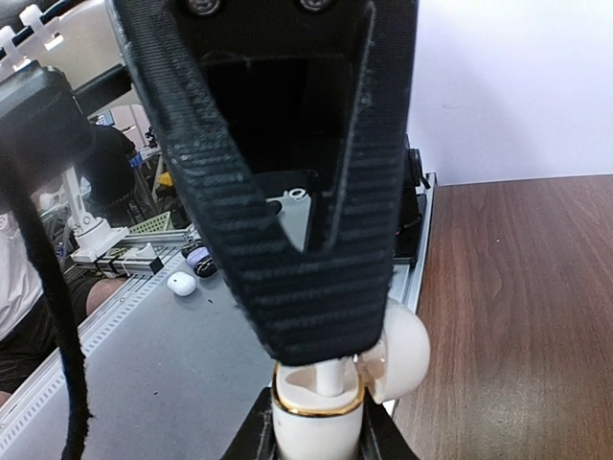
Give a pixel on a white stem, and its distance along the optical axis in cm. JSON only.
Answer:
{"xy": [328, 379], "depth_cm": 6.4}

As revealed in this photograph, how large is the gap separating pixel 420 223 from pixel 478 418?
0.309 metres

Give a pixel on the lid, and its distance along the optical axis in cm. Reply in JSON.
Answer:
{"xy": [407, 350], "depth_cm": 6.7}

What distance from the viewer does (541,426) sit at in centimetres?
17.6

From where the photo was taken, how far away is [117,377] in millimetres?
359

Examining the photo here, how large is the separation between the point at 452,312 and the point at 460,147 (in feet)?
1.302

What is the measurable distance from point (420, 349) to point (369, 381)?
14 mm

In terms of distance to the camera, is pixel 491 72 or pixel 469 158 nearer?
pixel 491 72

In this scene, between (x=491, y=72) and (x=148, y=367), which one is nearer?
(x=148, y=367)

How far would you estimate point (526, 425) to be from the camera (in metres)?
0.183

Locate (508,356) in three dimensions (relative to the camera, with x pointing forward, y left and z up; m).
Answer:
(0.247, -0.182, -0.119)

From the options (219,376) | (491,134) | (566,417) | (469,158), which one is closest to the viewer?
(566,417)

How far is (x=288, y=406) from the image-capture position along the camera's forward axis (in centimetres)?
6.2

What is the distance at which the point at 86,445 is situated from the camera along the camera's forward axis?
0.846 ft

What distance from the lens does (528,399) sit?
0.663ft

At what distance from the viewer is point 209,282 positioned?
0.518m

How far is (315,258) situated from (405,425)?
10.01 inches

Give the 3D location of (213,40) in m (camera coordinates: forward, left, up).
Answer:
(0.055, 0.019, 0.037)

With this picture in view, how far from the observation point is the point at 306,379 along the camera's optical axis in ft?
0.219
